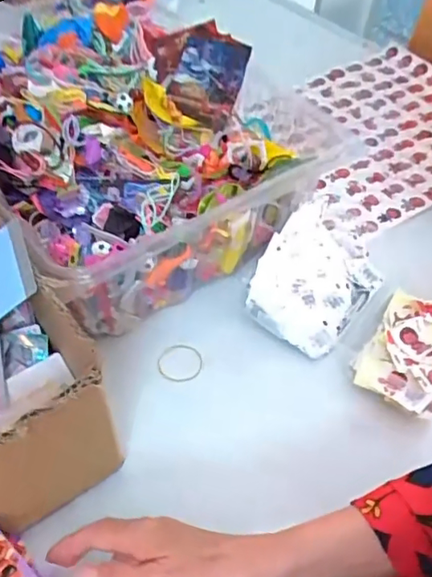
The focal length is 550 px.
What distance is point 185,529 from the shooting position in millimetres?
350

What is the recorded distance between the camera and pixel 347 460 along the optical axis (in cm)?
49.7

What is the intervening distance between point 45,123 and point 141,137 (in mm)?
106

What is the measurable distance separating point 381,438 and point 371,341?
106 millimetres

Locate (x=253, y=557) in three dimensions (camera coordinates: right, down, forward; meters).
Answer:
(0.023, 0.164, 0.326)

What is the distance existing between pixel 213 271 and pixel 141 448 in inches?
8.03

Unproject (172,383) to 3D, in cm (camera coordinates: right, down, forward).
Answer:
(-4.2, 9.2, 52.4)

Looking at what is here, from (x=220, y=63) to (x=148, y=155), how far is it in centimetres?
12.6

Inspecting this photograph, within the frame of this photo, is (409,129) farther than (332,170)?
Yes

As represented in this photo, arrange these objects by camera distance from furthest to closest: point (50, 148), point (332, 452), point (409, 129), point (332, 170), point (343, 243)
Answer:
point (409, 129) > point (332, 170) > point (343, 243) > point (50, 148) > point (332, 452)

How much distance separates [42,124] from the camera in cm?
56.2

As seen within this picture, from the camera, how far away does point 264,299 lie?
54.6cm

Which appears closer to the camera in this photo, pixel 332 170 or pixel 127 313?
pixel 127 313

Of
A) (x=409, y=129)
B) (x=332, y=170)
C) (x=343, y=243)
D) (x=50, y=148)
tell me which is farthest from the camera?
(x=409, y=129)

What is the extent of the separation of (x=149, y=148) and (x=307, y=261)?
8.31 inches

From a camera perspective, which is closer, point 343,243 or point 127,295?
point 127,295

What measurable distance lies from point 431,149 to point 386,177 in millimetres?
95

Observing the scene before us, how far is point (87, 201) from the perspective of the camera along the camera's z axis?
1.868 feet

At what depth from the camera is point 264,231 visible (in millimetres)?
614

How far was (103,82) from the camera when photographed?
619 mm

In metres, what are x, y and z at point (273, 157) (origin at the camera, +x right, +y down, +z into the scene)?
(0.060, -0.135, 0.597)

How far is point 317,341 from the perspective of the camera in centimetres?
54.6

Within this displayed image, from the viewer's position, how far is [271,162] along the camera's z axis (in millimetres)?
600
